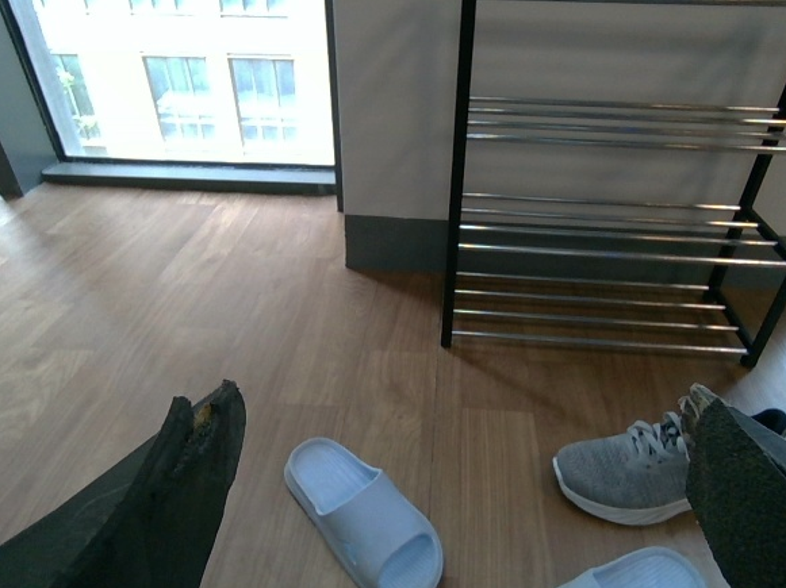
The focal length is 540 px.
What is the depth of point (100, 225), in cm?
130.3
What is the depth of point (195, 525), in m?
0.081
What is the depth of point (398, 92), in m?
0.843
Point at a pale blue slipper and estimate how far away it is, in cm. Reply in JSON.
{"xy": [384, 542], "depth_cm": 55.2}
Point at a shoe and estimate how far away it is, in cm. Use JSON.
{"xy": [624, 479], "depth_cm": 59.7}
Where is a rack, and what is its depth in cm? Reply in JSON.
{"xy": [505, 294], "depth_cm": 97.2}
